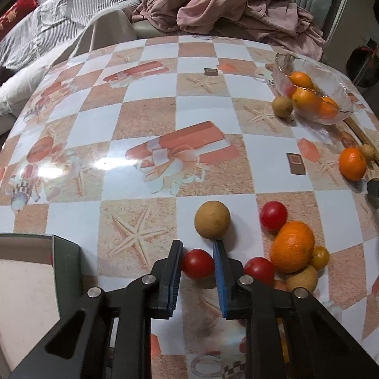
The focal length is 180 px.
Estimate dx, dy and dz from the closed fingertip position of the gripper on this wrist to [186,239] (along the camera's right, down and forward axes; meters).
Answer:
(-0.008, -0.004, 0.002)

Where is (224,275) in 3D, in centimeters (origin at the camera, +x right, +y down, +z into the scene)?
(1.7, 4.2, 8.1)

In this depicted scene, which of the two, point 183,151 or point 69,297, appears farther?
point 183,151

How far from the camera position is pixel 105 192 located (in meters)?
0.146

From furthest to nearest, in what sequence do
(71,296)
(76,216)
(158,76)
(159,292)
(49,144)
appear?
1. (158,76)
2. (49,144)
3. (76,216)
4. (71,296)
5. (159,292)

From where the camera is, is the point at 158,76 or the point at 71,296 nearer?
the point at 71,296

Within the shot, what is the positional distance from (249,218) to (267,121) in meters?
0.116

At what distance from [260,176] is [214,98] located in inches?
4.37

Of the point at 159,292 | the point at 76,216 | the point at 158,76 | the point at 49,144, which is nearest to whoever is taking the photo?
the point at 159,292

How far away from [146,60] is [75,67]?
0.578 feet

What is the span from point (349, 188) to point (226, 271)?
0.612 ft

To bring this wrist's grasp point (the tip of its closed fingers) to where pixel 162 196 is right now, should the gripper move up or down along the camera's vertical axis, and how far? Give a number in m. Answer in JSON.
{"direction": "up", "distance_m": 0.036}

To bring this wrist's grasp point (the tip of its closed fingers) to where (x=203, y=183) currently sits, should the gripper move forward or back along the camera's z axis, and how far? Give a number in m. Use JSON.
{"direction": "forward", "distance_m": 0.020}

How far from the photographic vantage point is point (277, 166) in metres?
0.156

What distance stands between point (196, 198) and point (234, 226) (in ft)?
0.121

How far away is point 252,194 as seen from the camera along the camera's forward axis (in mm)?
145

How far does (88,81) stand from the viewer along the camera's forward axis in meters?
0.227

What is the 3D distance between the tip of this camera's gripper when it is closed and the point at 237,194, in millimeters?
53

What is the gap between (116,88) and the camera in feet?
0.687

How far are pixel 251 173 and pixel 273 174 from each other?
23mm

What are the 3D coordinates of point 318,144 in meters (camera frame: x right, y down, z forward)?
(0.154, -0.057, 0.171)

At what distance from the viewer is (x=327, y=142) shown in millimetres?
173

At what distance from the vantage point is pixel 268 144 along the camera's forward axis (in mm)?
167

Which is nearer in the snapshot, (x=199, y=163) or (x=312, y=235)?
(x=312, y=235)

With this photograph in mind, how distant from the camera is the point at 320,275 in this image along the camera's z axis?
11.4cm

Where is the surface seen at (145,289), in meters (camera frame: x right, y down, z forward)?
(-0.020, 0.044, 0.070)

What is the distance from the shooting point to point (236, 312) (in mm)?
61
